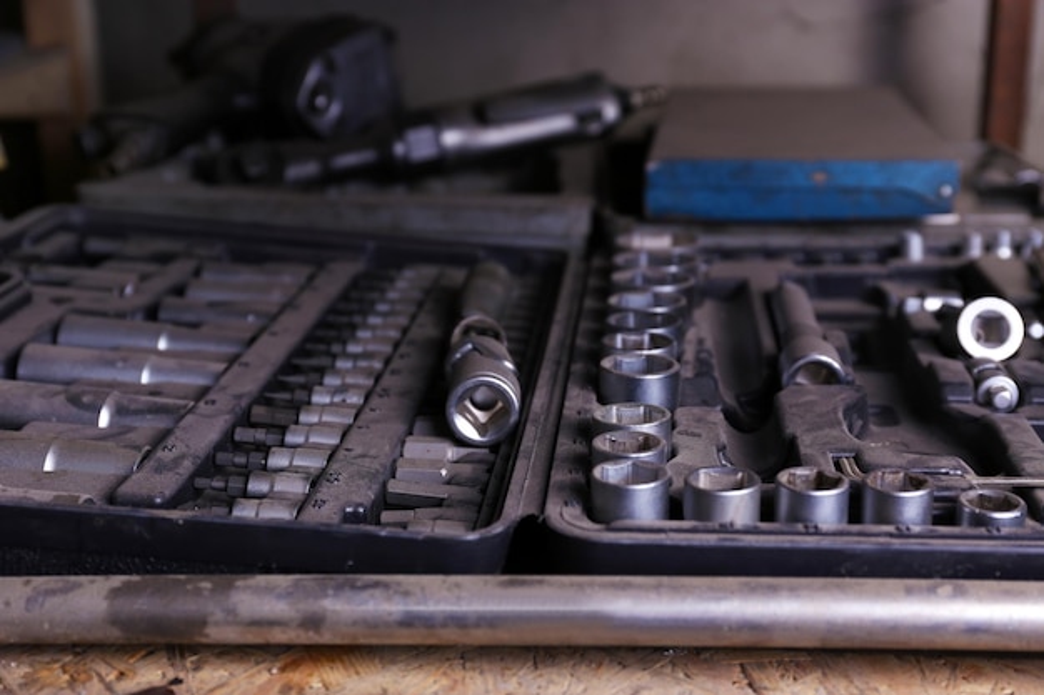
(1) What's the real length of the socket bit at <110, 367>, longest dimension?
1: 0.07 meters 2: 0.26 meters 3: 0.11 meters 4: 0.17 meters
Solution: 1: 0.07 meters
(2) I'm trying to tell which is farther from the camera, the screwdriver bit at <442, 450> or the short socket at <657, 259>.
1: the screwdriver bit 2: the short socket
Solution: 2: the short socket
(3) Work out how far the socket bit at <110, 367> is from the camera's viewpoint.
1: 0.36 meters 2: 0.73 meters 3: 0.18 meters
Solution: 2: 0.73 meters
